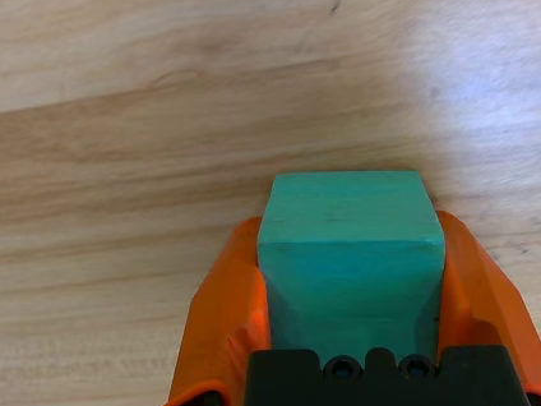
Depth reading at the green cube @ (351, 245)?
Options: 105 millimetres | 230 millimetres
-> 105 millimetres
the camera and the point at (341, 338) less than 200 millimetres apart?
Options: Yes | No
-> Yes
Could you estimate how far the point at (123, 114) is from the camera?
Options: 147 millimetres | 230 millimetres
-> 147 millimetres
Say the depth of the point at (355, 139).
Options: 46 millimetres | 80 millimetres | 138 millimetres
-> 138 millimetres
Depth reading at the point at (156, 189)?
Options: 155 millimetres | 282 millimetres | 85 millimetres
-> 155 millimetres
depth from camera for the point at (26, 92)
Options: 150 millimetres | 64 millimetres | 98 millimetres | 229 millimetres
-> 150 millimetres
